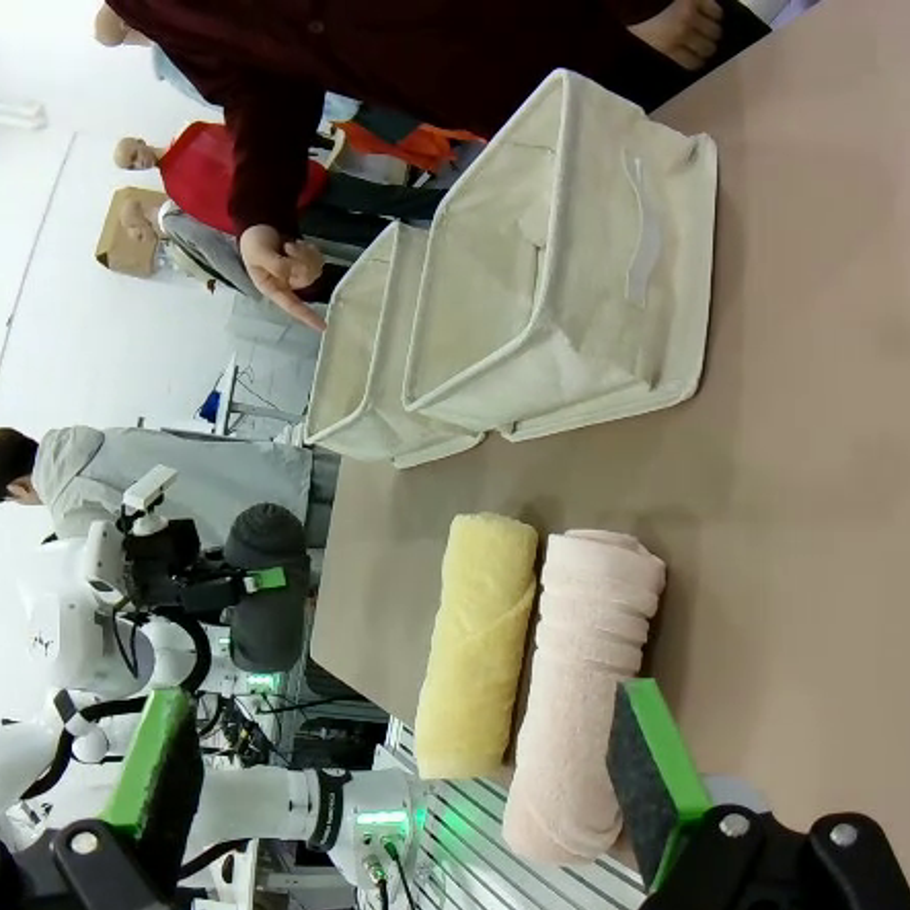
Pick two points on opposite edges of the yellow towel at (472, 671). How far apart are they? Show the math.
Actual size ≈ 21.6 cm
Opposite edges: (454, 776), (499, 517)
Apparent size = sqrt((499 - 454)^2 + (776 - 517)^2) = 263 px
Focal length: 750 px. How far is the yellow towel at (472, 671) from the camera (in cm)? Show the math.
Depth = focal length * actual size / apparent size = 750 * 21.6 / 263 = 61.6 cm
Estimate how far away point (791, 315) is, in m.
0.405
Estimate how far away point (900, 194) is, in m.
0.327
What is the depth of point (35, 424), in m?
4.459
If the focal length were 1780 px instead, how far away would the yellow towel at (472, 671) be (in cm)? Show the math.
Depth = focal length * actual size / apparent size = 1780 * 21.6 / 263 = 146.2 cm
